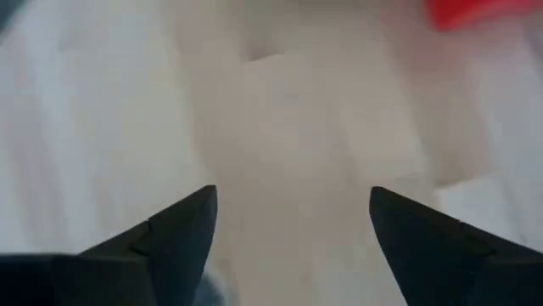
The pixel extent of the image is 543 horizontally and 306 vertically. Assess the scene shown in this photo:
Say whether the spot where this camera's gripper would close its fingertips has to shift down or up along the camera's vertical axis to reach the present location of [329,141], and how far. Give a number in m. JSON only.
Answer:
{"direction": "up", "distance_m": 0.025}

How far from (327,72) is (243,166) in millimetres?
83

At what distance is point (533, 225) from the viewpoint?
175mm

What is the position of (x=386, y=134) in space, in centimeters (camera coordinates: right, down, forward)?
(7.6, -1.1, 17.9)

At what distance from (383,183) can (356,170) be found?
0.019 metres

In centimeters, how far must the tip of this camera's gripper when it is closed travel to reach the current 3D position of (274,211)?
6.9

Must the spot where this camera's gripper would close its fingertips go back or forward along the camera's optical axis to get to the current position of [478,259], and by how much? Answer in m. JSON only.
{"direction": "back", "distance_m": 0.050}

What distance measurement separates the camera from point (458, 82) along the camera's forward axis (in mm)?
181

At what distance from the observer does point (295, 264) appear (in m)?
0.173

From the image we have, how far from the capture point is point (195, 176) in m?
0.176

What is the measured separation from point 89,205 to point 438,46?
25.1cm

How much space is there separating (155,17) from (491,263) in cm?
20.9

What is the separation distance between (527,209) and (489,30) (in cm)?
12.1

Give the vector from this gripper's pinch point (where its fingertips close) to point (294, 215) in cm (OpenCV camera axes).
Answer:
(0.5, 2.2, 6.6)

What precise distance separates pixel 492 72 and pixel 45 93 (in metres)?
0.296

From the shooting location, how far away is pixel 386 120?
0.179m

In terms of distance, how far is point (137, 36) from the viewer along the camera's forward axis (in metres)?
0.182

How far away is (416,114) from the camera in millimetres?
180

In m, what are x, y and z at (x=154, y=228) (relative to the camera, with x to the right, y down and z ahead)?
(-0.029, 0.019, 0.069)

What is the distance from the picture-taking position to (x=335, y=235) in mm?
174

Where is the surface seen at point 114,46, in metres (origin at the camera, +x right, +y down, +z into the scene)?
(-0.104, -0.069, 0.181)

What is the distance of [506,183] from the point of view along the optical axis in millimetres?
177
